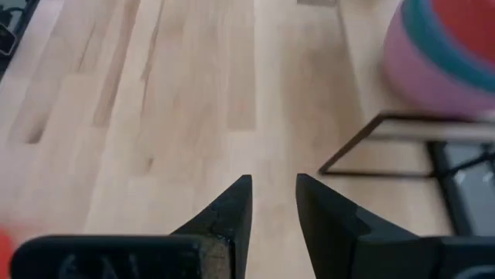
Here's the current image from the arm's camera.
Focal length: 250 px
**Question:** To set a sponge in the same half of the image as the pink bowl at (441, 94), should the robot put it in the left or right half?
**Answer:** right

**Question:** Would turning the camera to the left make the red bowl at (466, 15) drift toward the edge of the frame?
**Answer:** yes

